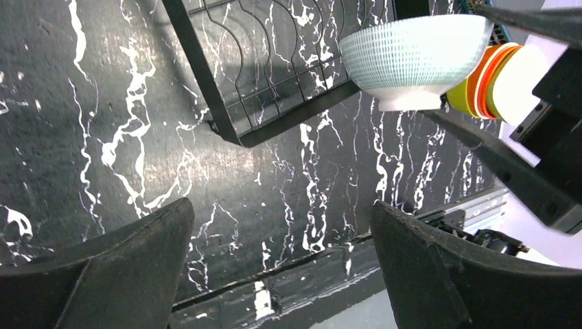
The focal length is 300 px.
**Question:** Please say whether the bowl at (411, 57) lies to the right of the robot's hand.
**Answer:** Yes.

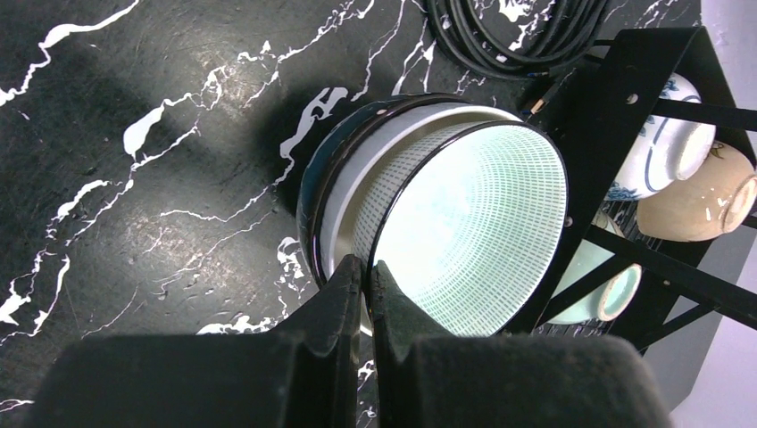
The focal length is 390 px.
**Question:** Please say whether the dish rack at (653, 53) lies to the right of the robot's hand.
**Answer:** Yes.

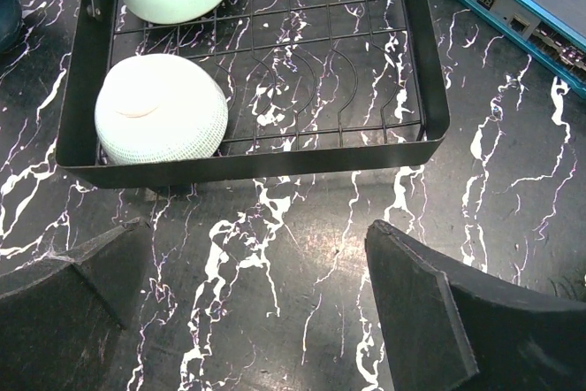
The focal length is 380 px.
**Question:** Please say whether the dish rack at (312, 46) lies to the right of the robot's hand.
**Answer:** Yes.

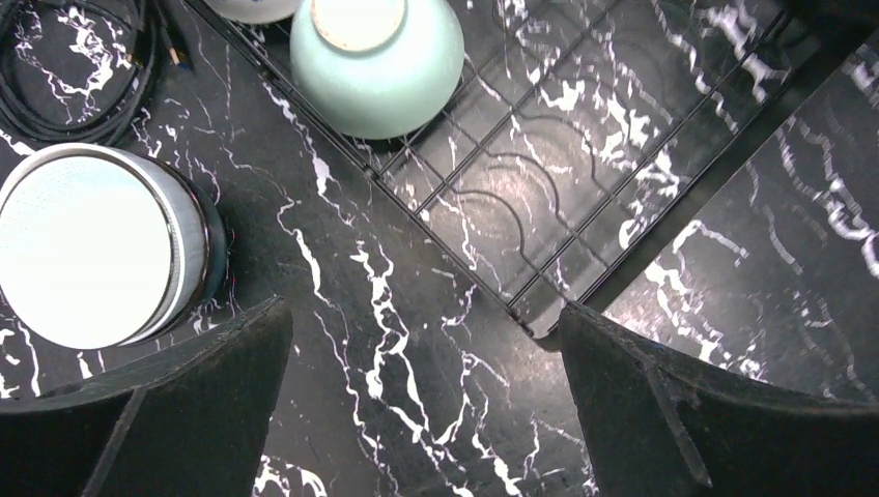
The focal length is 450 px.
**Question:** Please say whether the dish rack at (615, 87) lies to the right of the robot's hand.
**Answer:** Yes.

